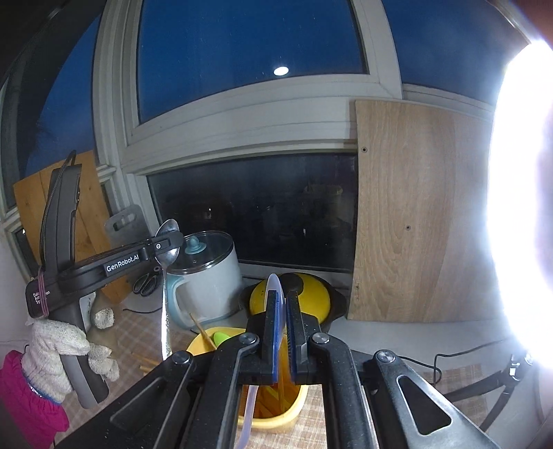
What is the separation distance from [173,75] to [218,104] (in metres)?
0.196

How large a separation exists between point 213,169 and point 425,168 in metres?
0.458

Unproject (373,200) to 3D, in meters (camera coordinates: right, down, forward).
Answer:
(0.151, -0.064, 0.313)

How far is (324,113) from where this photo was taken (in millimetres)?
305

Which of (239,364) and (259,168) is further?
(259,168)

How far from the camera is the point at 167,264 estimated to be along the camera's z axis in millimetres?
211

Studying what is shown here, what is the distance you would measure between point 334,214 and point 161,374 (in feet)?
1.465

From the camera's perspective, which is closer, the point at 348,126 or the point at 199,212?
the point at 348,126

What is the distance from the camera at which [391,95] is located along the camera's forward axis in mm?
256

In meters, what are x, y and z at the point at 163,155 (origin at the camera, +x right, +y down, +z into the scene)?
(-0.281, -0.208, 0.437)

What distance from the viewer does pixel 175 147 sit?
418 mm

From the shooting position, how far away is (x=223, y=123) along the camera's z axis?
1.191ft

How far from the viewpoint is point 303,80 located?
288 millimetres

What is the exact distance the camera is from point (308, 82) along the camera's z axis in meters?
0.288

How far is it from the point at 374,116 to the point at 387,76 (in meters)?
0.094

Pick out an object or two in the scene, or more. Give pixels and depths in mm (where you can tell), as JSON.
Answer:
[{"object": "table", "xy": [449, 376]}, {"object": "glossy yellow holder", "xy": [197, 346], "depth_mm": 228}, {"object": "glass-lidded white pot", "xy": [204, 276]}, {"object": "polished metal spoon", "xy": [165, 276]}]

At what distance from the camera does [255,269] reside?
57.3cm

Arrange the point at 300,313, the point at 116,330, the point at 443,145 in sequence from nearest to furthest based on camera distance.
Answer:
the point at 300,313 < the point at 443,145 < the point at 116,330
